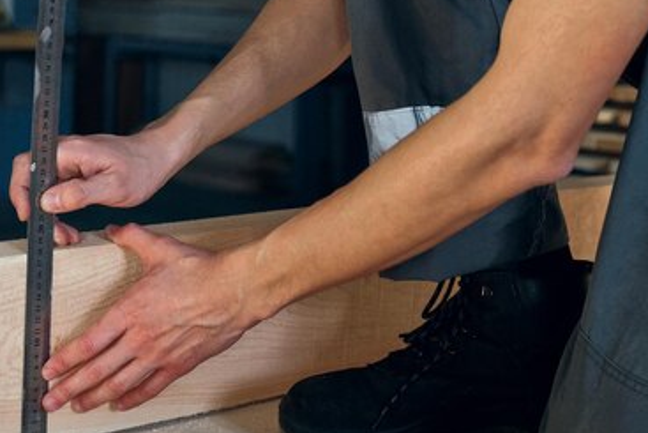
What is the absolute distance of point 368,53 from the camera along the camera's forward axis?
1450 millimetres

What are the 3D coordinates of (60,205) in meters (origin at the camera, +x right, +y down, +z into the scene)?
(-0.26, -0.01, 1.33)

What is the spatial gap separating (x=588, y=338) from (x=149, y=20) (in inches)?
125

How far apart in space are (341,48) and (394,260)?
0.46 meters

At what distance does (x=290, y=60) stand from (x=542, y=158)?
506mm

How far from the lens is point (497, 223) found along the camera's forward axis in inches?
55.7

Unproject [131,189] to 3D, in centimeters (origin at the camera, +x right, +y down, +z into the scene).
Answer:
(-20, -3, 144)

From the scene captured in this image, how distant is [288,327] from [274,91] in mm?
280

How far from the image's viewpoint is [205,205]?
4184mm

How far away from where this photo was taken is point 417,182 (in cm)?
119

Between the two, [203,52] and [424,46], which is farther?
[203,52]

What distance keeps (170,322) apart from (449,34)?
1.37ft

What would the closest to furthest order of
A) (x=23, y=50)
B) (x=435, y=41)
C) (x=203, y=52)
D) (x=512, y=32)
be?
(x=512, y=32) < (x=435, y=41) < (x=23, y=50) < (x=203, y=52)

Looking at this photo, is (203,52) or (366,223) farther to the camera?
(203,52)

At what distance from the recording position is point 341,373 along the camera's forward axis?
4.77ft

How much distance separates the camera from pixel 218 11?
166 inches

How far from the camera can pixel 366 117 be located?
148cm

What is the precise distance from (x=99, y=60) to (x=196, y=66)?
34cm

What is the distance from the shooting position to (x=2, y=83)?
350 cm

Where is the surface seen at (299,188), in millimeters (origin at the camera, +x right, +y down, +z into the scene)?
(-80, -91, 4370)

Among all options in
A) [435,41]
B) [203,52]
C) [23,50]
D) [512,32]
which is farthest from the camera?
[203,52]

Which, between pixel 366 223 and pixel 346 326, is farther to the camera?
pixel 346 326

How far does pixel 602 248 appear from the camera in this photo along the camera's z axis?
1.23 m
